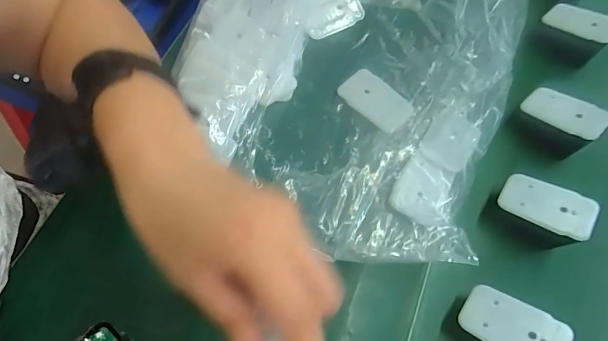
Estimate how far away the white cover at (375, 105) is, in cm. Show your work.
Endpoints: (347, 79), (403, 125)
Actual size: about 7.0 cm
Size in the image = sqrt((403 - 347)^2 + (125 - 79)^2) = 72 px
Focal length: about 400 px
Distance from the camera = focal length * actual size / size in the image = 400 * 7.0 / 72 = 38.9 cm
